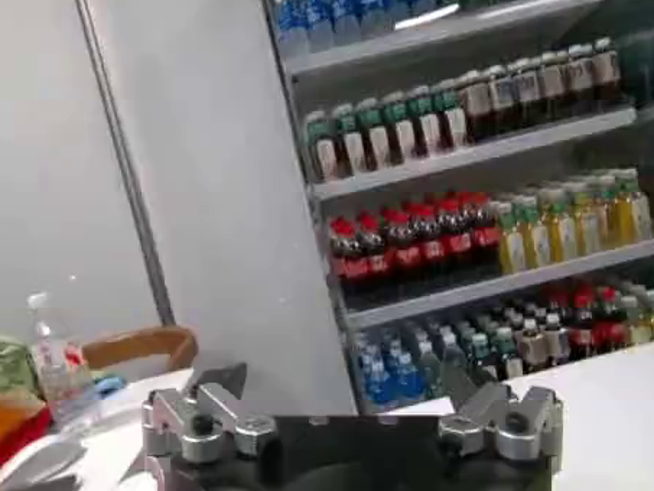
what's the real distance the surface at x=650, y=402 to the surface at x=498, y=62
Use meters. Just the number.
1.38
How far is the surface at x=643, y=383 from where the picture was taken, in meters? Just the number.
0.49
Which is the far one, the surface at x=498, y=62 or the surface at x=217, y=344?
surface at x=217, y=344
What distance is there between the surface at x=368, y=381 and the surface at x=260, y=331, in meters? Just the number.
0.63
